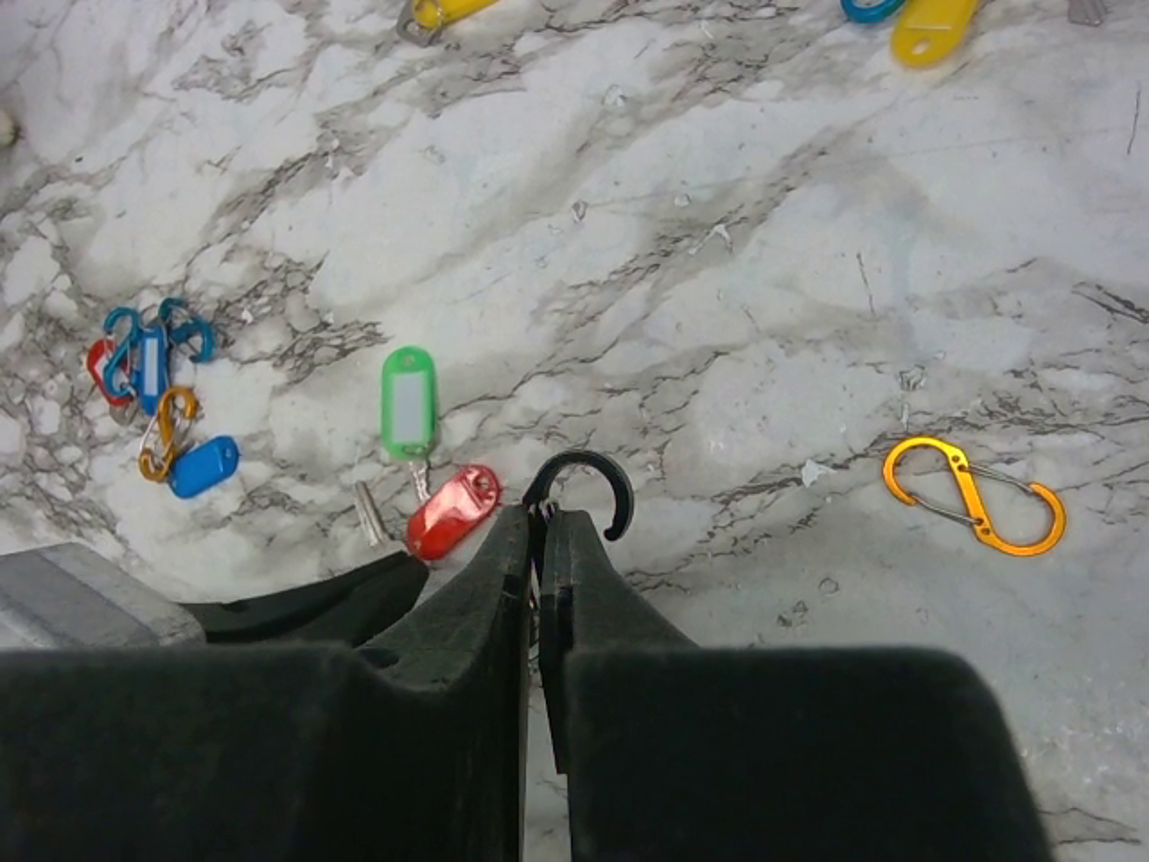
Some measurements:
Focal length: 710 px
<question>Along its longest axis, how long is the green key tag located at (408, 369)?</question>
<answer>1.9 inches.</answer>
<question>Let me know whether the green key tag located at (408, 369) exceeds 0.5 inches in width.</question>
<answer>Yes.</answer>
<question>Kindly provide the distance between the orange clip located at (963, 471) and the blue key tag located at (201, 467).</question>
<answer>13.3 inches.</answer>
